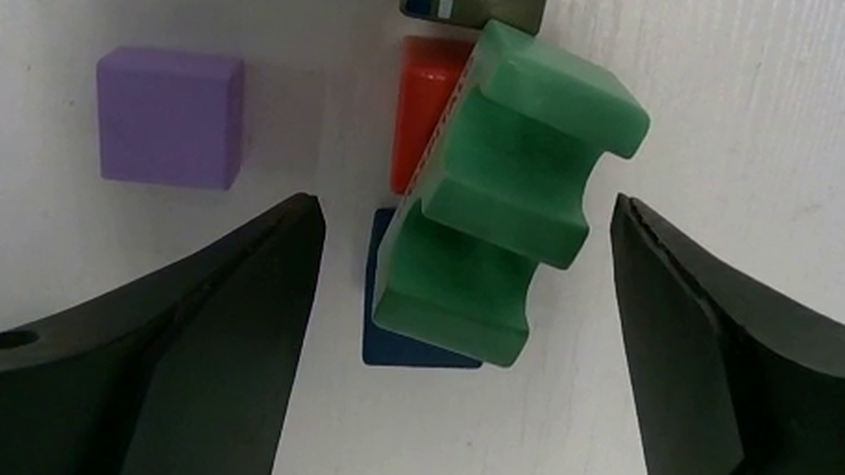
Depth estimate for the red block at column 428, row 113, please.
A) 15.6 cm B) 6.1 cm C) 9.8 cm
A)
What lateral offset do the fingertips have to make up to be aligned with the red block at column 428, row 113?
0.8 cm to the left
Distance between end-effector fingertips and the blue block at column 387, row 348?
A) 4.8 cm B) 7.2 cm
A)
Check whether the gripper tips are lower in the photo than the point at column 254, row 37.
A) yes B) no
A)
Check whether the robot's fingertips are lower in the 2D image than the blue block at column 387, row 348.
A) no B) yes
A)
